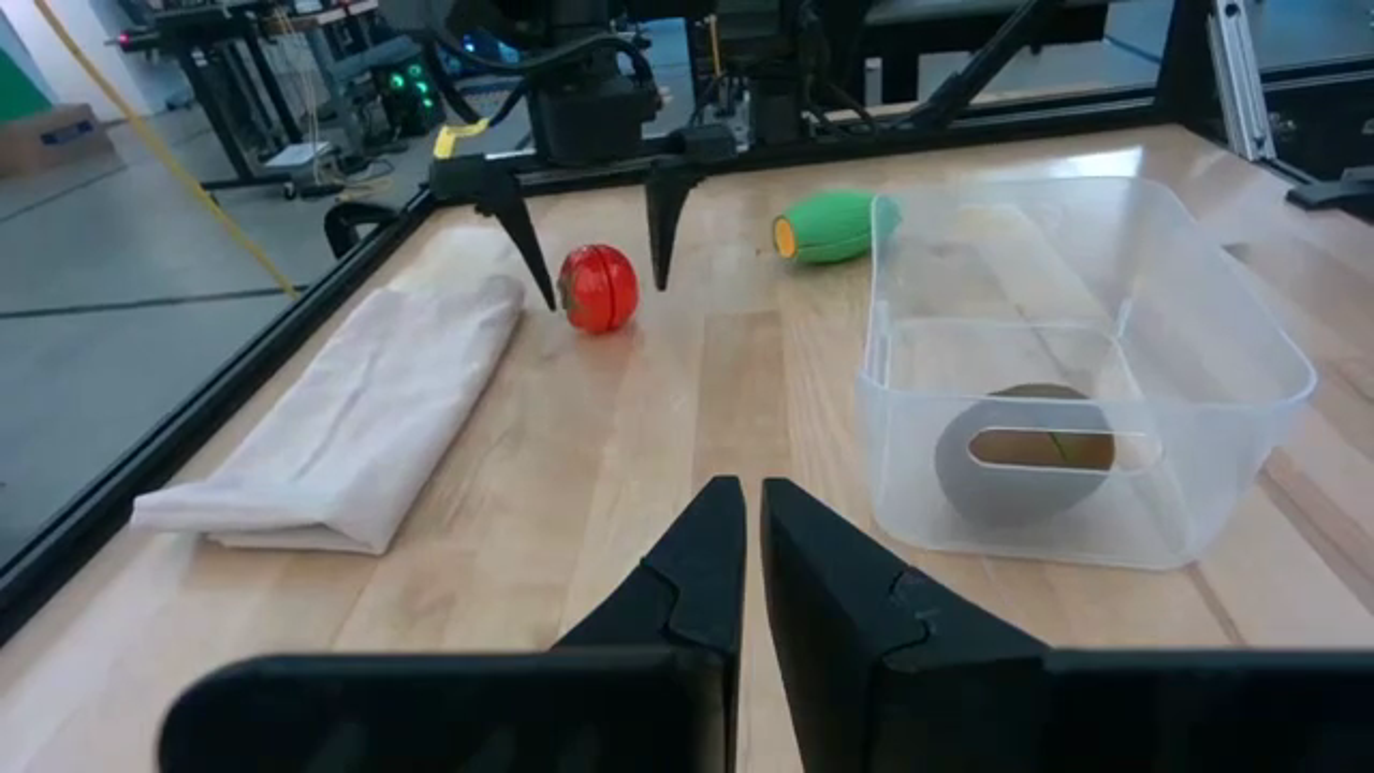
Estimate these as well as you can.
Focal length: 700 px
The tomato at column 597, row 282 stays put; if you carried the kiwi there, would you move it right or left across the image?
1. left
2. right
1
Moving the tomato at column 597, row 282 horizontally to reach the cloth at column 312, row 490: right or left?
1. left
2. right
1
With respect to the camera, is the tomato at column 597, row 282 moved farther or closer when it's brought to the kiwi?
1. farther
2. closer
2
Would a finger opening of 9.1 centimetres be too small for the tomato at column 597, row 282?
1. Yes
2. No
2
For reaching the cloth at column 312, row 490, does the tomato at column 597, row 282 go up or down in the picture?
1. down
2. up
1
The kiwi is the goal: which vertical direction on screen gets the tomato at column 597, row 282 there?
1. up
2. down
2
